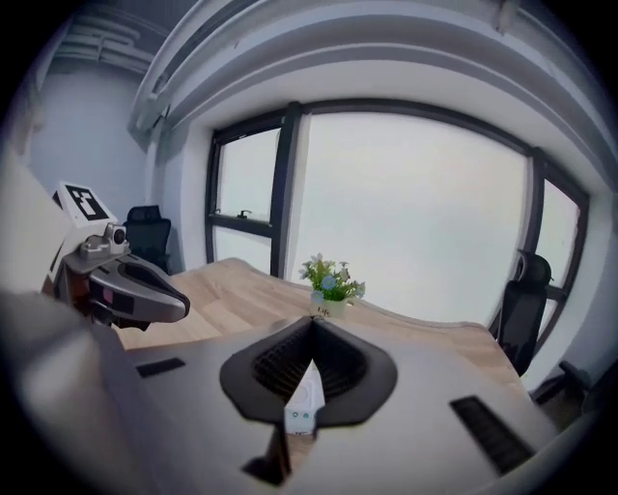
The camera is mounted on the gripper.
**Question:** Compute the norm of the vector from the spot at <272, 289> to the spot at <417, 177>. Give it in mm. No need to be exact.
**Answer:** 936mm.

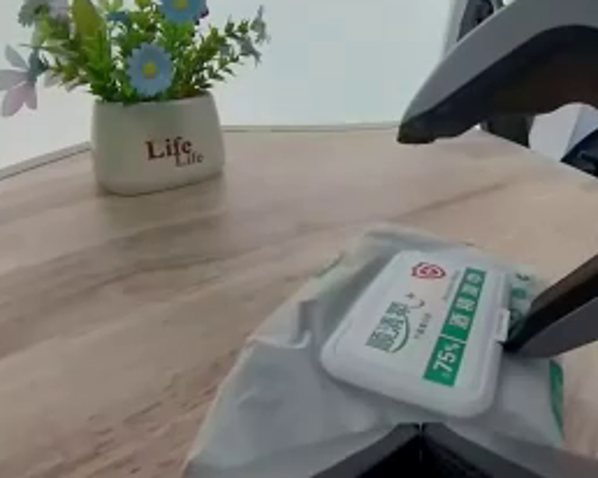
**Question:** Compute the norm of the vector from the spot at <548, 295> to the spot at <300, 29>. Give it in mm. No need to be exact.
**Answer:** 950mm.

